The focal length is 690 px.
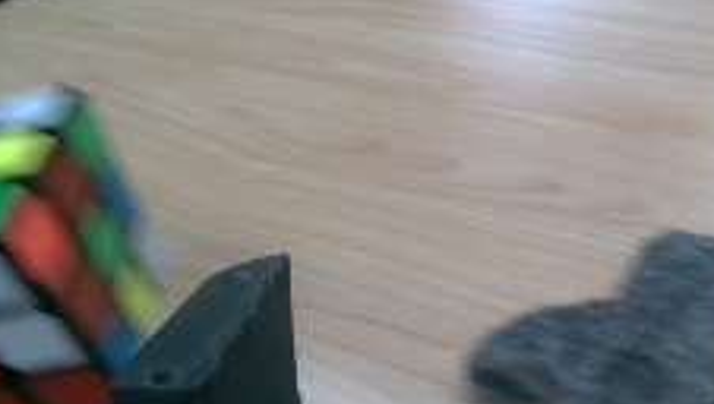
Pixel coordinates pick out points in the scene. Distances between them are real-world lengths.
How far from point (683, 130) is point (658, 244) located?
0.116 m

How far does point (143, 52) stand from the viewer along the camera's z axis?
468mm

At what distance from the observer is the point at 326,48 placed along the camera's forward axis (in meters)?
0.427

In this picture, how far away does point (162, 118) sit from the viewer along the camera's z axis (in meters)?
0.398

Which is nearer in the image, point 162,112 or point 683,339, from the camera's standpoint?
point 683,339

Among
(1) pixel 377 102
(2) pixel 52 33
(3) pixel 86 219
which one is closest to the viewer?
(3) pixel 86 219

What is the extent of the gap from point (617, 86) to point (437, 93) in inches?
3.66

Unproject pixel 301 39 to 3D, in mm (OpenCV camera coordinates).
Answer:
(-32, -100, 443)

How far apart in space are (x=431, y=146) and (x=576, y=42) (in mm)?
119

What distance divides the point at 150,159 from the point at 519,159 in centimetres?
18.7

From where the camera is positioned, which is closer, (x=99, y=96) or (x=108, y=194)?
(x=108, y=194)

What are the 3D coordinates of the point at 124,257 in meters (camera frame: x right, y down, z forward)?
(-0.055, 0.014, 0.174)

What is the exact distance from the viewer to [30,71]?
47.4cm

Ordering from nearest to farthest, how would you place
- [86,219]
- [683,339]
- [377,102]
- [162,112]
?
[86,219] → [683,339] → [377,102] → [162,112]

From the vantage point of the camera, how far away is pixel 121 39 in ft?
1.600

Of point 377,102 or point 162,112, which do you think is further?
point 162,112

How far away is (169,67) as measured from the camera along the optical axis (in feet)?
1.455

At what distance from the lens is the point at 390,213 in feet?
0.980

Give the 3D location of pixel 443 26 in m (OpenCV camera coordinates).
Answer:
(0.054, -0.106, 0.423)

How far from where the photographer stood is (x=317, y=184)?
0.324 metres

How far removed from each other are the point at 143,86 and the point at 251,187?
0.137m

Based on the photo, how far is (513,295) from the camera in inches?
9.80
